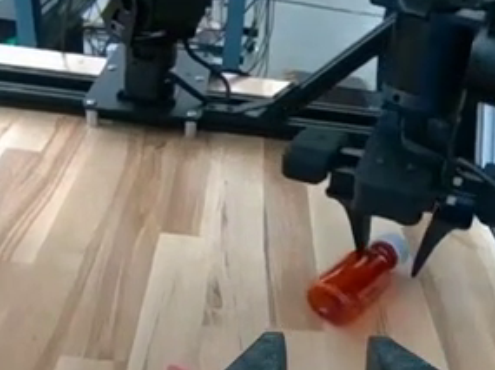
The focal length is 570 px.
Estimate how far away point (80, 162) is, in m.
0.564
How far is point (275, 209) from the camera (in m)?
0.546
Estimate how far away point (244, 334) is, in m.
0.407
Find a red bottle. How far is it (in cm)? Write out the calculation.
Position in the image: (353, 282)
Opposite edges: (344, 259), (378, 296)
Span in pixels = sqrt((378 - 344)^2 + (296 - 259)^2) = 50 px
True span: about 4.0 cm
Depth = focal length * true span / span in pixels = 570 * 4.0 / 50 = 45.6 cm
